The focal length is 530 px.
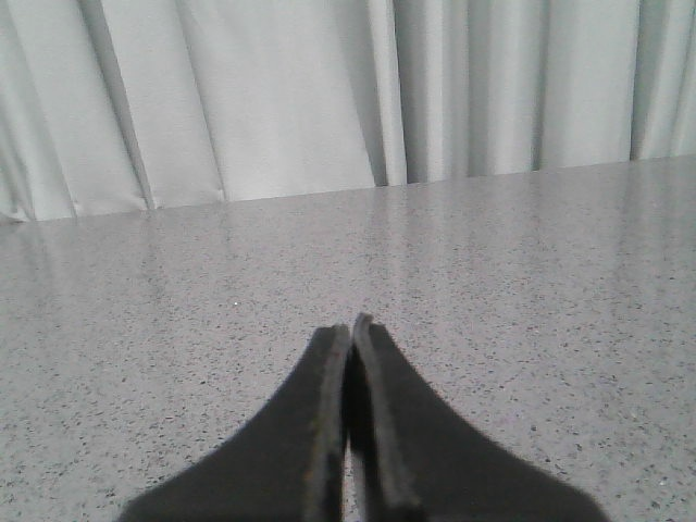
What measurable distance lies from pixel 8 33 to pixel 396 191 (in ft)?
1.572

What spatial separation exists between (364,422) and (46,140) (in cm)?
67.8

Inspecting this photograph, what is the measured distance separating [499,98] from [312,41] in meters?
0.255

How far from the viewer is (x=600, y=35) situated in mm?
689

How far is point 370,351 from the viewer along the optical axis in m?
0.105

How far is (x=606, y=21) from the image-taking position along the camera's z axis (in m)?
0.682

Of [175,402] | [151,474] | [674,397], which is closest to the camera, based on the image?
[151,474]

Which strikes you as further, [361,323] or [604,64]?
[604,64]

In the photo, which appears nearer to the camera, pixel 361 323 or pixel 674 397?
pixel 361 323

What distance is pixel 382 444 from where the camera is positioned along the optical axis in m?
0.073

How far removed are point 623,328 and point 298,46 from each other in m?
0.477

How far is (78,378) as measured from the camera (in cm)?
31.4

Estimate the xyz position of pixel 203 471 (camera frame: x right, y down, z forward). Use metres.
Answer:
(-0.017, 0.028, 0.065)

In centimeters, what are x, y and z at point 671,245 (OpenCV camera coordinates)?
(26.1, 0.7, 43.6)

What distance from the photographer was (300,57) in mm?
638

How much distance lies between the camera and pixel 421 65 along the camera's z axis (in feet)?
2.229

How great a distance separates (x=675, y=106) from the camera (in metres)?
0.728

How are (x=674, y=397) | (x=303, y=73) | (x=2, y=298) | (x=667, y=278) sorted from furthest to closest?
(x=303, y=73)
(x=2, y=298)
(x=667, y=278)
(x=674, y=397)

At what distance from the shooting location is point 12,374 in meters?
0.325

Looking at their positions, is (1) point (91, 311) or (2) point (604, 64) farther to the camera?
(2) point (604, 64)

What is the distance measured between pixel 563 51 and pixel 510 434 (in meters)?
0.618

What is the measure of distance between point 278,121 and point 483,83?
0.900 feet

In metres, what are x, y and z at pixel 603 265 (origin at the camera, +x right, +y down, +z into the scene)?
(0.193, 0.022, 0.407)
